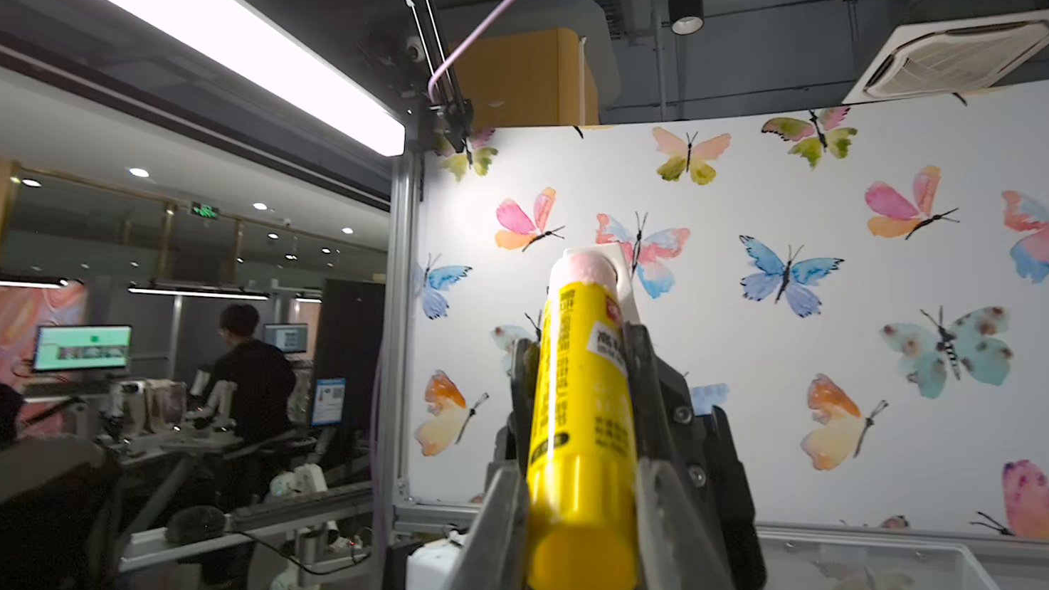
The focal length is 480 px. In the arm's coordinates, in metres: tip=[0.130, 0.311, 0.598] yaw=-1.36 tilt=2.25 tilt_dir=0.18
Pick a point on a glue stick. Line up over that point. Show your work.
Glue stick: pixel (579, 473)
Going straight down, the gripper lands at: (574, 498)
Gap right in the image ≈ 0.001 m
Gap up in the image ≈ -0.003 m
Image right, in the arm's axes = (cos(yaw), sin(yaw)) = (cos(-1.36), sin(-1.36)) = (0.209, -0.978)
Image up, in the arm's axes = (-sin(yaw), cos(yaw)) = (0.978, 0.209)
Move = gap right * image right + gap up * image up = 0.001 * (0.209, -0.978) + (-0.003) * (0.978, 0.209) = (-0.003, -0.002) m
Goal = tip + move = (0.130, 0.311) + (-0.003, -0.002) = (0.127, 0.309) m
Distance to move = sqrt((-0.003)^2 + (-0.002)^2) = 0.004 m
Lined up to begin with (within 0.02 m)? 0.004 < 0.02, so yes
